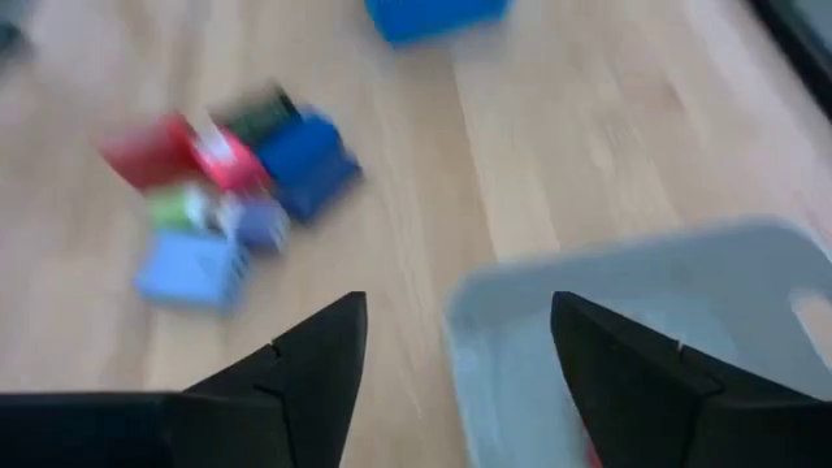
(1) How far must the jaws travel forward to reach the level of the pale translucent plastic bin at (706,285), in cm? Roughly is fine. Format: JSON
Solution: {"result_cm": 15}
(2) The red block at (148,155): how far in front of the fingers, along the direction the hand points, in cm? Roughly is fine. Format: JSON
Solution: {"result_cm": 20}
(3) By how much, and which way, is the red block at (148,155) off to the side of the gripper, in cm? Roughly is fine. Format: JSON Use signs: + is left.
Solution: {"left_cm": 20}
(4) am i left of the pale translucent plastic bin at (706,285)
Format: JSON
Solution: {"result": true}
